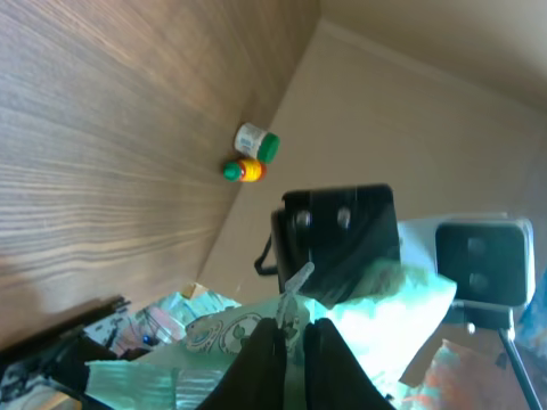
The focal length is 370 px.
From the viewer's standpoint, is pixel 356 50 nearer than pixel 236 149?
No

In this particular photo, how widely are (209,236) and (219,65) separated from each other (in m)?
0.467

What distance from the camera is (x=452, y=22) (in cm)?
71.0

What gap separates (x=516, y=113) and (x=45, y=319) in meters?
1.036

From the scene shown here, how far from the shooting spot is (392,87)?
0.920 m

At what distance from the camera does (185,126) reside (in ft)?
1.904

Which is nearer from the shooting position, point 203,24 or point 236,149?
point 203,24

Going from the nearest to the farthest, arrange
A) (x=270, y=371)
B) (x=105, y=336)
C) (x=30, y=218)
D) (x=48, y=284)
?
(x=270, y=371) < (x=30, y=218) < (x=48, y=284) < (x=105, y=336)

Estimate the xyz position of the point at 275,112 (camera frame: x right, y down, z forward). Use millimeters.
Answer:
(6, -242, 965)

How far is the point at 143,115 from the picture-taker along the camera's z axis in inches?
18.49

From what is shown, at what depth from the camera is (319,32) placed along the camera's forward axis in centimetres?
94.2

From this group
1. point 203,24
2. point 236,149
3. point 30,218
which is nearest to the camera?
point 30,218

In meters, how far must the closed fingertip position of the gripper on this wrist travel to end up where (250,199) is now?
0.902

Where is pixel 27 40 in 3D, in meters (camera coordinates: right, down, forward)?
(-0.189, -0.127, 0.296)

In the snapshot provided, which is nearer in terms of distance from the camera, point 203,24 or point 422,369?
point 203,24

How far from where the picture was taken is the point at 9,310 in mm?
415

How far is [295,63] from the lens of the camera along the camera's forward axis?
0.928 meters

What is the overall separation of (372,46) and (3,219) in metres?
0.862

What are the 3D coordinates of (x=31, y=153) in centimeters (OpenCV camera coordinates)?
(-21.8, -4.7, 34.6)

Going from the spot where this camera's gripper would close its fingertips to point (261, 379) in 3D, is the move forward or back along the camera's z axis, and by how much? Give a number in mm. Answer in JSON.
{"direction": "back", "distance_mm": 30}

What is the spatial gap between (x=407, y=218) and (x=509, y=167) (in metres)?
0.280

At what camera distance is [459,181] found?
2.960 ft

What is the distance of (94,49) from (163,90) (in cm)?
13.2

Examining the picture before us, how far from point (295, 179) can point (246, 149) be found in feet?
0.708

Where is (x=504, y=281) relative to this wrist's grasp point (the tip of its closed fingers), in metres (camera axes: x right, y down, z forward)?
(0.111, 0.005, 0.082)

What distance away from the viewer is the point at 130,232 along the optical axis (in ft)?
1.886

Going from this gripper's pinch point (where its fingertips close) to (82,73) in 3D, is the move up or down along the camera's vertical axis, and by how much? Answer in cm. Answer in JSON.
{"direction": "up", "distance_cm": 15.7}
